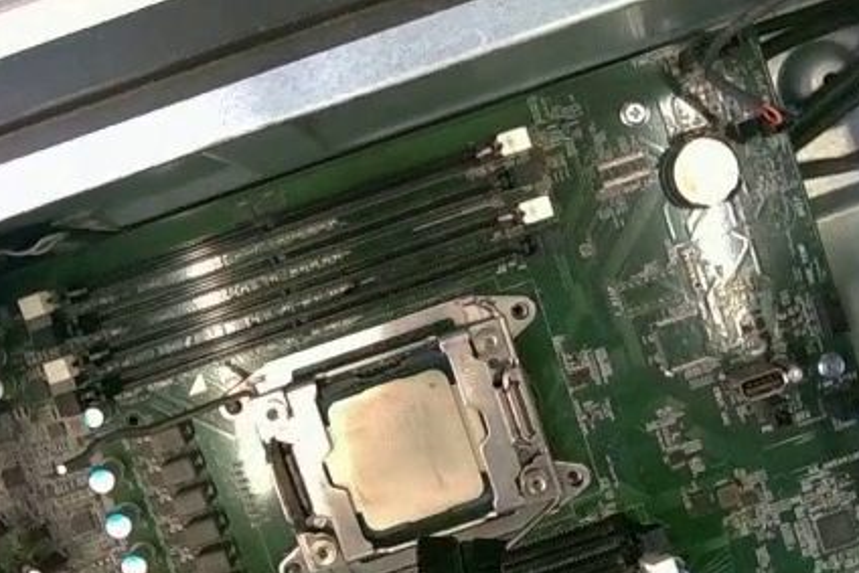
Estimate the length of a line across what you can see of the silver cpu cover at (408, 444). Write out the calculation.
Physical span ≈ 8.4 cm
Opposite edges: (276, 489), (532, 403)
Span in pixels = sqrt((532 - 276)^2 + (489 - 403)^2) = 270 px
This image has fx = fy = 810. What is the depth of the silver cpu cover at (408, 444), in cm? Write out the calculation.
Depth = focal length * physical span / span in pixels = 810 * 8.4 / 270 = 25.2 cm
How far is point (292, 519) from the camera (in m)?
0.247
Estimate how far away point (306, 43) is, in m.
0.099
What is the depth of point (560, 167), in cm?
24.7
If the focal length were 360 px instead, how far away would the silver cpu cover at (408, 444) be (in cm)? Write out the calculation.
Depth = focal length * physical span / span in pixels = 360 * 8.4 / 270 = 11.2 cm
